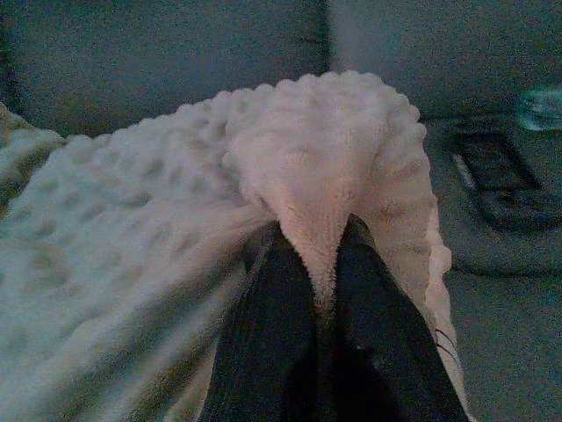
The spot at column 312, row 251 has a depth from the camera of 73 millimeters.
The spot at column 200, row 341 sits 82 millimeters from the camera.
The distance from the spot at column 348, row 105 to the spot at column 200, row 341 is 115 millimeters.
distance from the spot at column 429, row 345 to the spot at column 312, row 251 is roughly 27 millimeters
